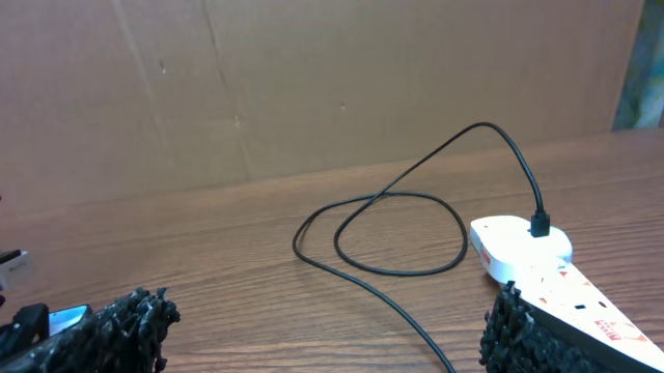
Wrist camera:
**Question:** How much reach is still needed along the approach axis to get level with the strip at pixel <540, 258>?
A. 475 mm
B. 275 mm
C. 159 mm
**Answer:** C.

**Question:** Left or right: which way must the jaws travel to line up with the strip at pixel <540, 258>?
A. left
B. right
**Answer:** B.

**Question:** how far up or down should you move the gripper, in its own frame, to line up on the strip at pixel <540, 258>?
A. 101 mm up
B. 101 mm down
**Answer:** B.

